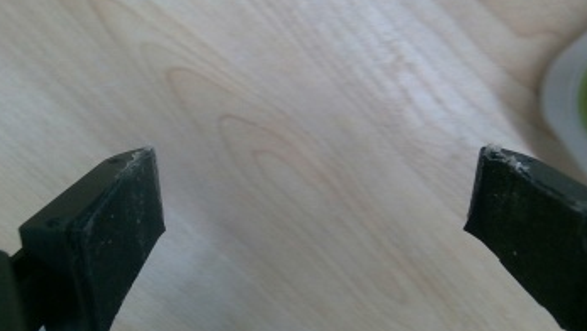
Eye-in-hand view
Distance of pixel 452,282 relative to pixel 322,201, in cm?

7.4cm.

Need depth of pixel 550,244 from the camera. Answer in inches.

2.8in.

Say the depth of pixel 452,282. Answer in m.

0.175m.

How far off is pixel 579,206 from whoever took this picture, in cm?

6.5cm.

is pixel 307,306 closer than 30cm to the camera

Yes.

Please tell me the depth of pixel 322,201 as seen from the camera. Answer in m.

0.169m.

